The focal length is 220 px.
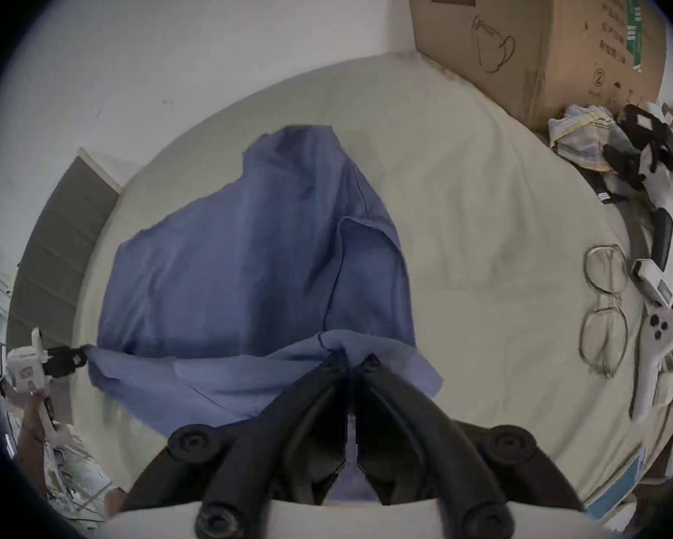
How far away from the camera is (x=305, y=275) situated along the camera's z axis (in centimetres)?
19.9

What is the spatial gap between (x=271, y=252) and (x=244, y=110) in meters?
0.588

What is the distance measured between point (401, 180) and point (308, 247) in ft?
0.435

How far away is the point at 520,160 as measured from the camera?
20.0 cm

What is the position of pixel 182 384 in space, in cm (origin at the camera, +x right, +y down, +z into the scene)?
(-16.3, 12.1, 17.9)

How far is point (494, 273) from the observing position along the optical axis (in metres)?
0.165

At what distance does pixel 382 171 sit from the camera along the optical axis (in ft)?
0.810

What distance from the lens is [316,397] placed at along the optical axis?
6.9 centimetres

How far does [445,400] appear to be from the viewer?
0.139m

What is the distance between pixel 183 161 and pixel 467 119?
0.677 metres

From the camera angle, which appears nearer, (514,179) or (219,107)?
(514,179)

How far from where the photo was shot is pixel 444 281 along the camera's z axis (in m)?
0.176

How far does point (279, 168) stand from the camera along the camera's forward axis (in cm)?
21.5

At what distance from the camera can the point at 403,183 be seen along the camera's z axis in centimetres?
23.1

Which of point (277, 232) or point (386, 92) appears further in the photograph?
point (386, 92)

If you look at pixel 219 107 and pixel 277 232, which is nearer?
pixel 277 232

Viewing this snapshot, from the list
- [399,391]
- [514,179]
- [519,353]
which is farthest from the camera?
[514,179]

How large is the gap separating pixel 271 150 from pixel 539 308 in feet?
1.032

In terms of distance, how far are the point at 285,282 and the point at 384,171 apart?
17.2 cm

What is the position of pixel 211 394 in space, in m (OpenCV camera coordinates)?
(-0.121, 0.120, 0.171)

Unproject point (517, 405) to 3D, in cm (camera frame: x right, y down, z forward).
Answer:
(14.2, 11.2, 11.6)

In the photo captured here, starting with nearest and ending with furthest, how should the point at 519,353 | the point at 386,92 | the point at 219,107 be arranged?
1. the point at 519,353
2. the point at 386,92
3. the point at 219,107

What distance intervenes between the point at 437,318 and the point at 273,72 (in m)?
0.861
